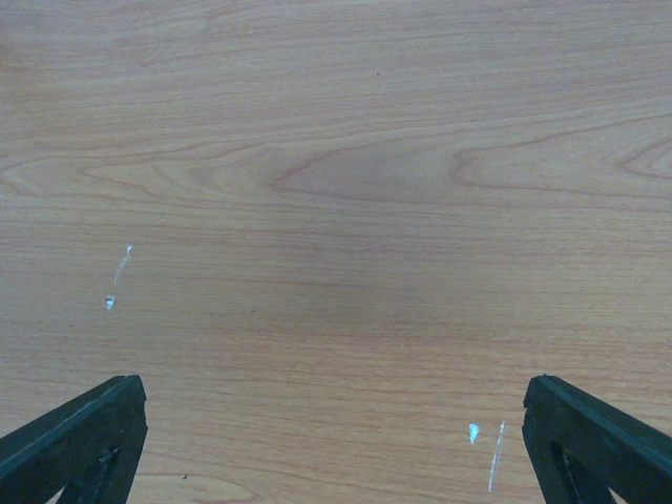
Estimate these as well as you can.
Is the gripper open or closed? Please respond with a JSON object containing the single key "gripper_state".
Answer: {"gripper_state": "open"}
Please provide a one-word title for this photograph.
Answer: Woodgrain
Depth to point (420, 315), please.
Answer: 21.0 cm
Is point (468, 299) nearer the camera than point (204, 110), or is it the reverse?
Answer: Point (468, 299)
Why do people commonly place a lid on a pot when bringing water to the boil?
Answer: A lid keeps heat in, so the water boils sooner.
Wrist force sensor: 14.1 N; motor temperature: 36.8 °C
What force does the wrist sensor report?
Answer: 14.1 N
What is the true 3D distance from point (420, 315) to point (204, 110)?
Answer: 19.9 cm
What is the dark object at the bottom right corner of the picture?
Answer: A gripper finger
